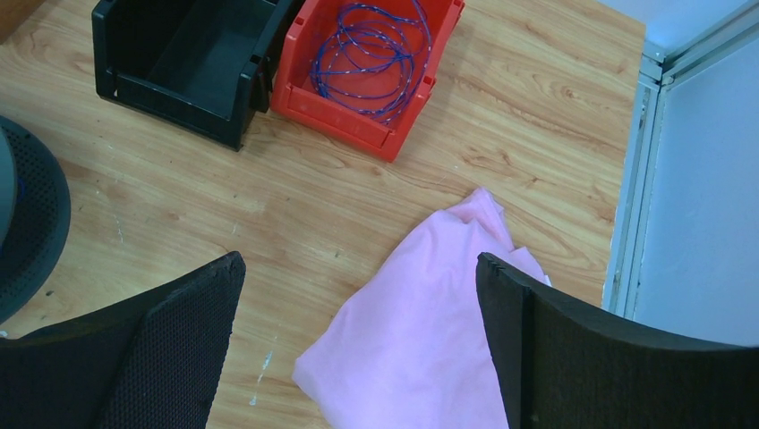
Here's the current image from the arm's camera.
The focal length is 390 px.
the pink cloth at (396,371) depth along approach from fingertips ... 1.9 cm.
the black plastic bin at (188,53) depth along approach from fingertips ... 26.5 cm.
the small red plastic bin at (378,138) depth along approach from fingertips ... 19.0 cm.
the black plastic bin at (188,53) lateral offset from the jaws ... 17.2 cm to the left.
lateral move to align with the small red plastic bin at (378,138) ... 0.7 cm to the right.
